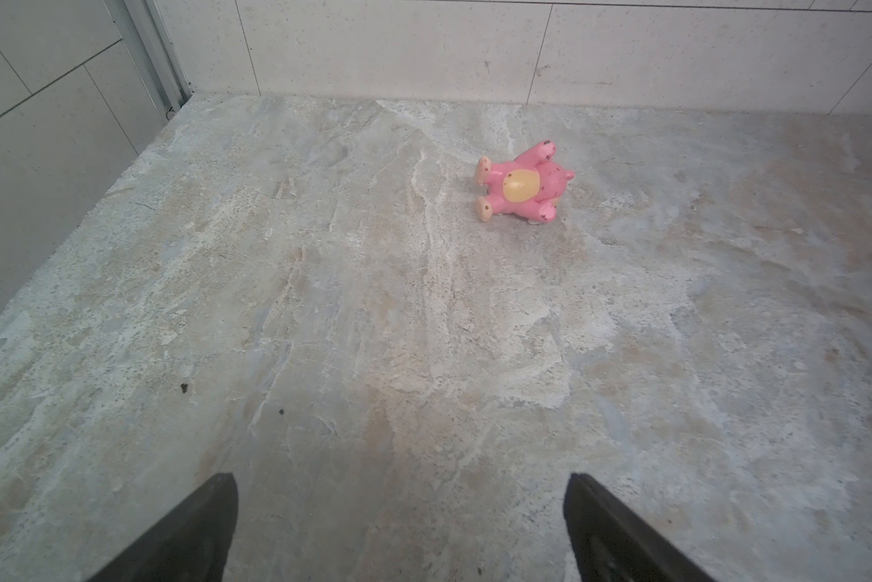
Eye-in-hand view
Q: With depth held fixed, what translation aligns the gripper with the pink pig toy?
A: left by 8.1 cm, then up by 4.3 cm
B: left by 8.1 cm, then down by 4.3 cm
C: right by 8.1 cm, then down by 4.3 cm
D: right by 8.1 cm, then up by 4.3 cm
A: D
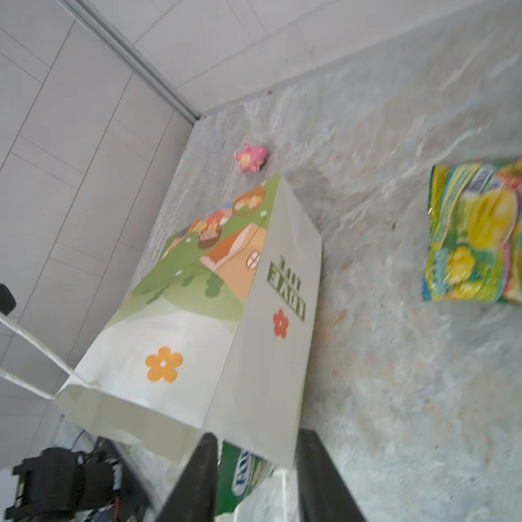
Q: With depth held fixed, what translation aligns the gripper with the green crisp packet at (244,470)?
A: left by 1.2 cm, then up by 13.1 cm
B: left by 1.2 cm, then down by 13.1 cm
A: B
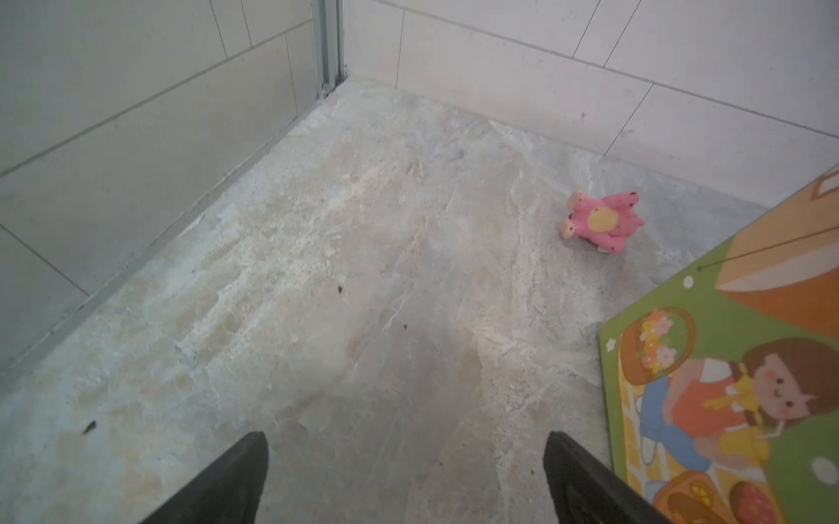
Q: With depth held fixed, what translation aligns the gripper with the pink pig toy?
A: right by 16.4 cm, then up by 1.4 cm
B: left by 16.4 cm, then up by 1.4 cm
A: A
